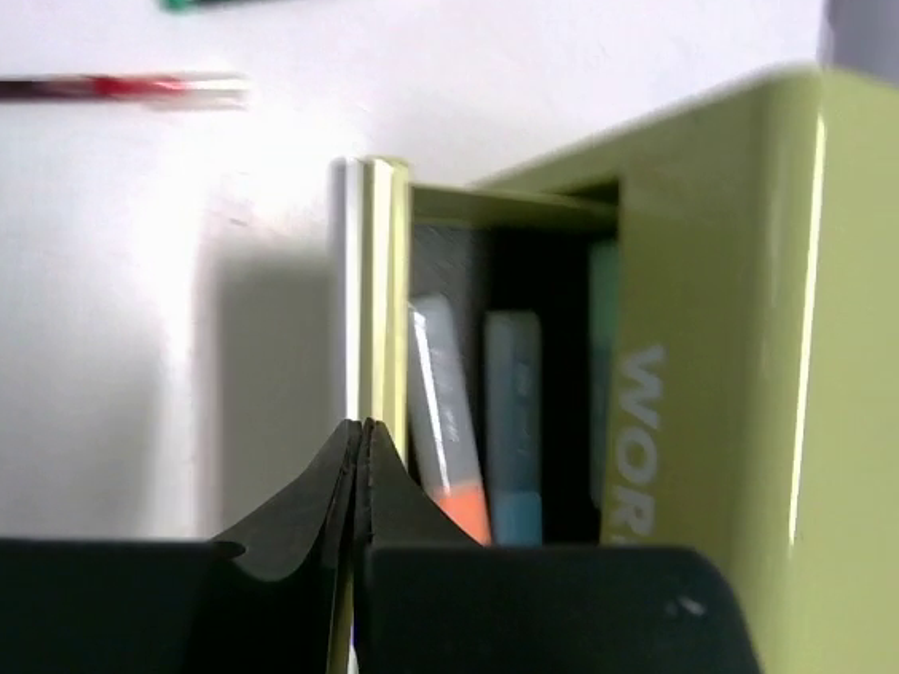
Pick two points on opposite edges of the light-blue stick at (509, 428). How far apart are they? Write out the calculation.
Physical span ≈ 2.3 cm
Edge pixels: (486, 428), (541, 428)
Span in pixels = 541 − 486 = 55 px
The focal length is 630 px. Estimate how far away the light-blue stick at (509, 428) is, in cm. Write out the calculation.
Depth = focal length × physical span ÷ span in pixels = 630 × 2.3 ÷ 55 = 26.3 cm
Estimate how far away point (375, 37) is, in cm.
32.2
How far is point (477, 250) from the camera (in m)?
0.256
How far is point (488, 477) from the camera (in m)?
0.259
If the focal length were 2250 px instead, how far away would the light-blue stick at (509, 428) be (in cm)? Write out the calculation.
Depth = focal length × physical span ÷ span in pixels = 2250 × 2.3 ÷ 55 = 94.1 cm
